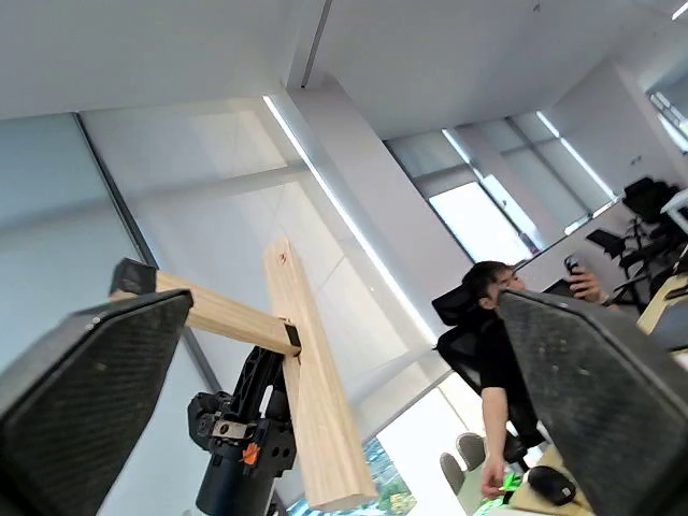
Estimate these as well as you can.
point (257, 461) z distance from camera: 226 millimeters
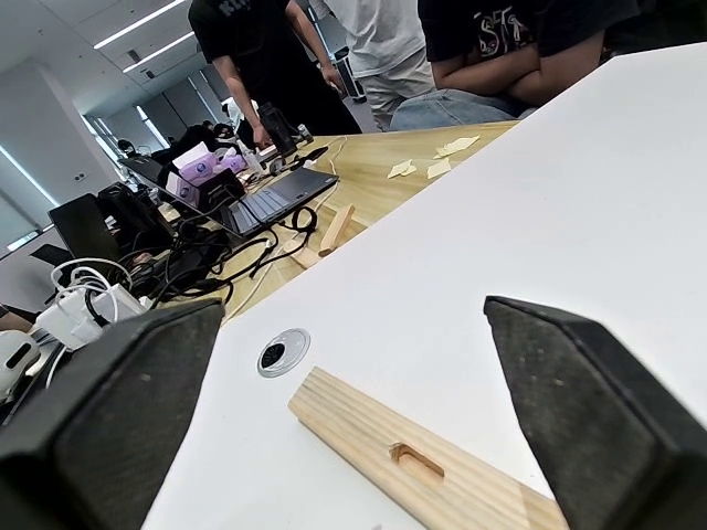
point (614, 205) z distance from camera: 273 millimeters
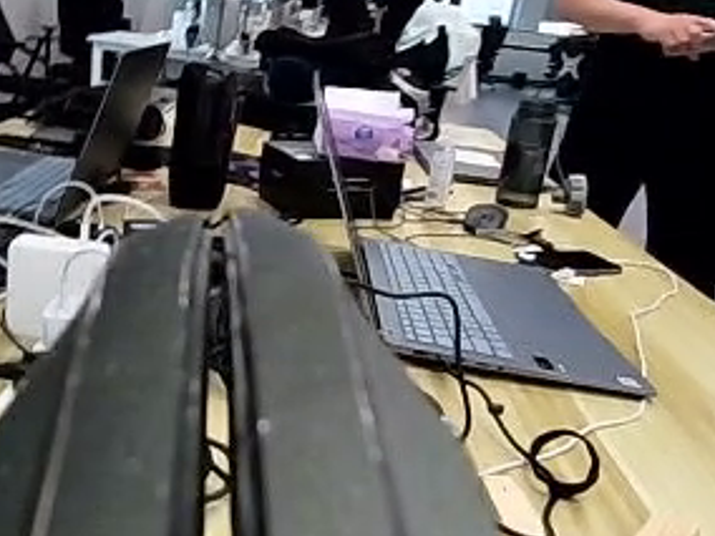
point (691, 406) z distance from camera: 764 millimeters
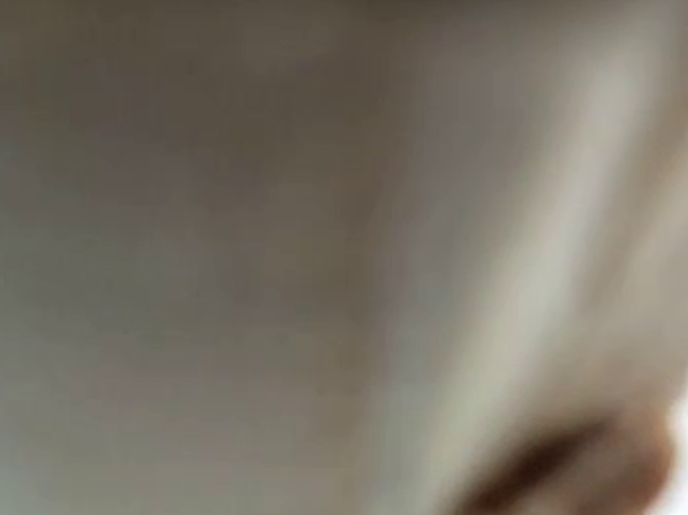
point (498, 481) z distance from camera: 56 millimeters
